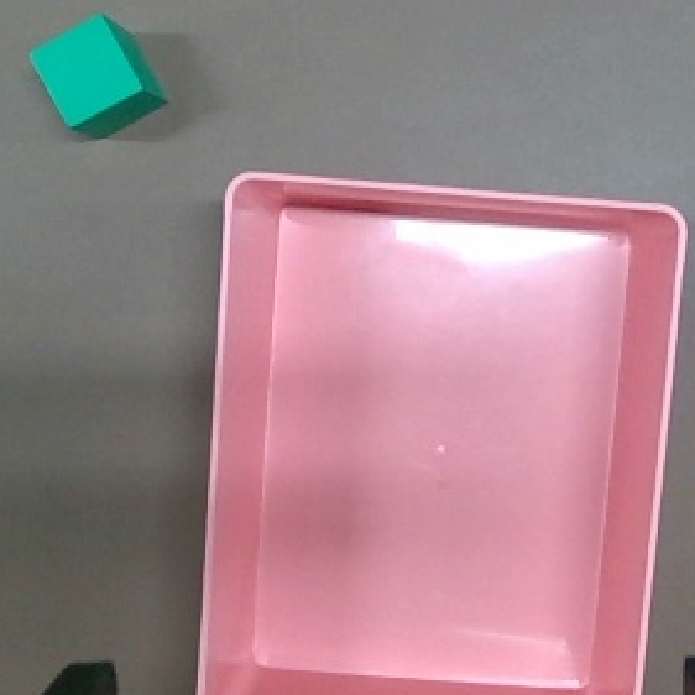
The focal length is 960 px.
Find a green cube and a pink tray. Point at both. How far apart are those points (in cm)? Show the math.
Green cube: at (95, 72), depth: about 54.7 cm
Pink tray: at (446, 359), depth: about 61.0 cm
Offset in the image plane: about 26.1 cm
Depth offset = 61.0 - 54.7 = 6.3 cm
Distance = sqrt(offset in the image plane^2 + depth offset^2) = sqrt(26.1^2 + 6.3^2) = 26.8 cm
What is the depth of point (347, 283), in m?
0.606
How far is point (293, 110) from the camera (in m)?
0.599
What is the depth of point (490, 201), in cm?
54.8
